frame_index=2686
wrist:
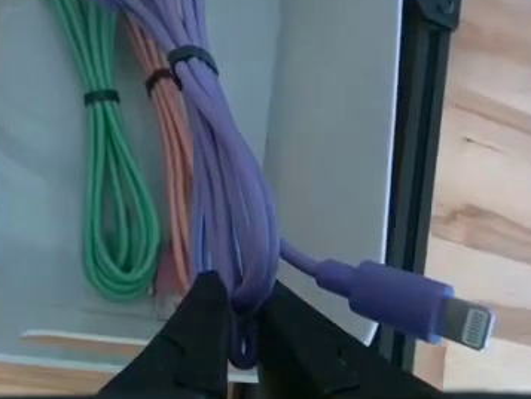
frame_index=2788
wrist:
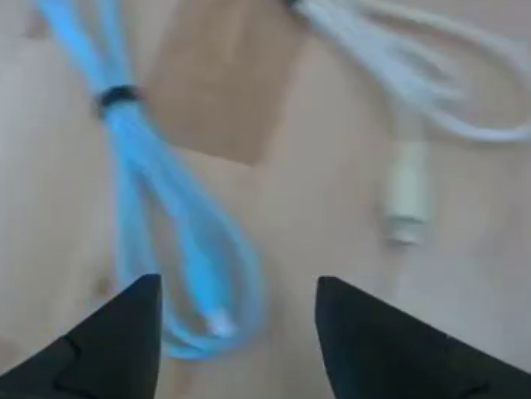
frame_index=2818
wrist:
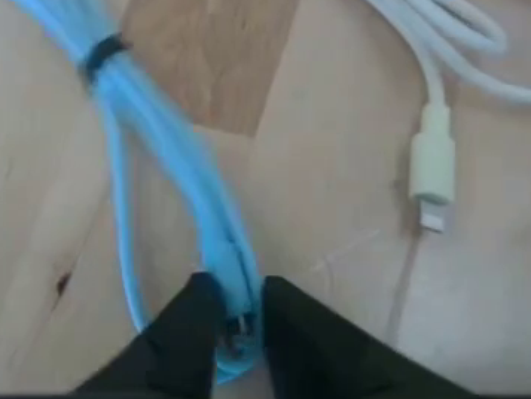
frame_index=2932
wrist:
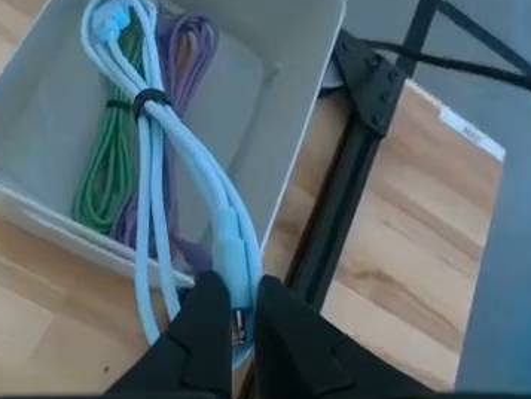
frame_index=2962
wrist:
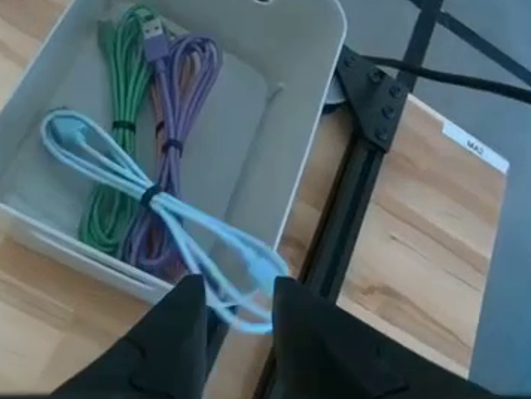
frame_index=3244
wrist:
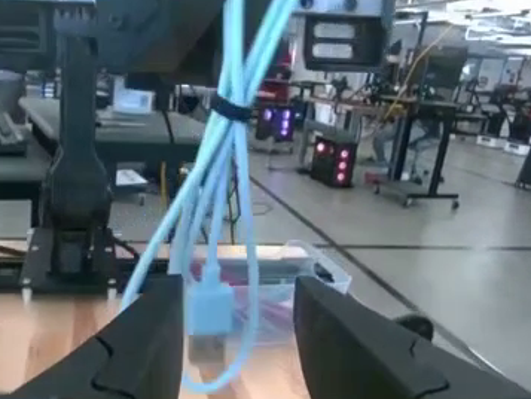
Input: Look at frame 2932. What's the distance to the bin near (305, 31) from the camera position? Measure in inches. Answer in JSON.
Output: {"estimate_in": 12}
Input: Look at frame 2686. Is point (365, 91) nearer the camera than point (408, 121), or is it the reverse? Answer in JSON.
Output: {"estimate": "point (365, 91)"}
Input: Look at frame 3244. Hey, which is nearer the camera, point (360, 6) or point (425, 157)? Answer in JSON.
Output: {"estimate": "point (360, 6)"}
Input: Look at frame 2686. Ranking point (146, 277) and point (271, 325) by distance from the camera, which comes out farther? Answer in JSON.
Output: {"estimate": "point (146, 277)"}
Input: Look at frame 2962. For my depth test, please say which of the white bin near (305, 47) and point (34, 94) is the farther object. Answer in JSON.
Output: {"estimate": "white bin near (305, 47)"}
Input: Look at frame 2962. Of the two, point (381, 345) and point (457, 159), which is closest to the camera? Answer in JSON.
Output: {"estimate": "point (381, 345)"}
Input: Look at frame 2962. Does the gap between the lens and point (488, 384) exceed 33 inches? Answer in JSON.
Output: {"estimate": true}
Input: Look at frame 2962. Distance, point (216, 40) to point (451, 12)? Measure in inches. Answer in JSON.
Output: {"estimate_in": 75}
